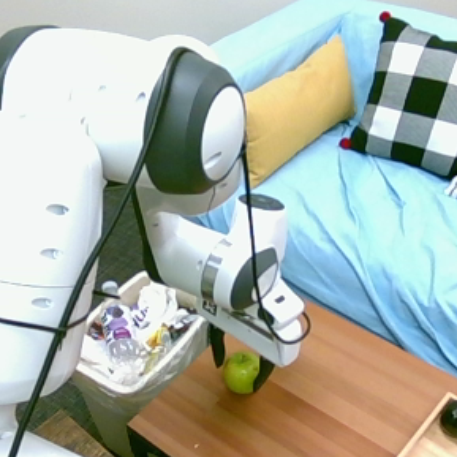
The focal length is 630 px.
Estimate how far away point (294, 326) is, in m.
0.974
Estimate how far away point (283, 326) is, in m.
0.961
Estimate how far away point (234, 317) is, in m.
1.024
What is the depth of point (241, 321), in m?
1.018
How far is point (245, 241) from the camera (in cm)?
84.9
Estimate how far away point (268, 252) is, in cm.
86.0
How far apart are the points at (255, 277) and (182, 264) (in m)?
0.101
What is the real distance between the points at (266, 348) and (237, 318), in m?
0.068
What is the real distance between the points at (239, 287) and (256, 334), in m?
0.191
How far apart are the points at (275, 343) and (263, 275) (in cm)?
17.7
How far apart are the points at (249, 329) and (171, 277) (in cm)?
20.2
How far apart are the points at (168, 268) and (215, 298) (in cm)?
7.7
